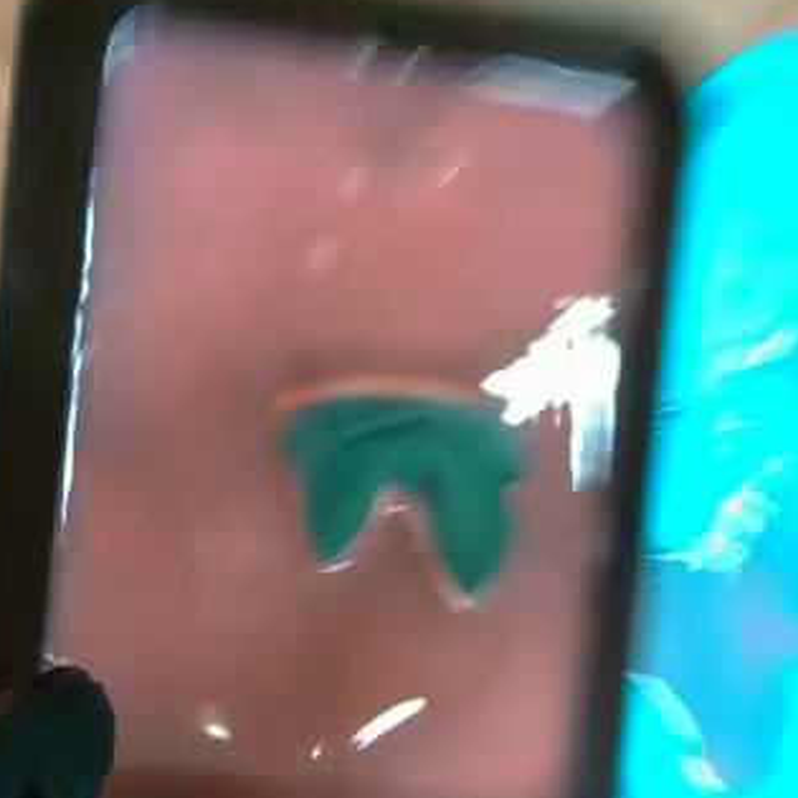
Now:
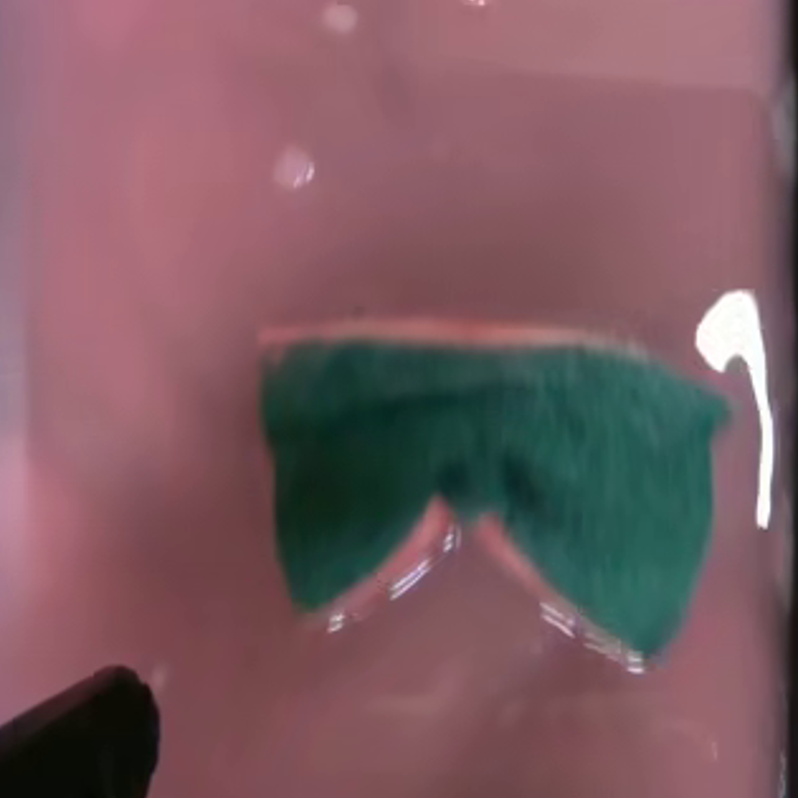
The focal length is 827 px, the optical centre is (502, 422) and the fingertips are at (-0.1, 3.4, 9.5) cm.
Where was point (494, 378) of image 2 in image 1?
[420, 416]
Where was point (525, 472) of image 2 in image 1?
[433, 472]
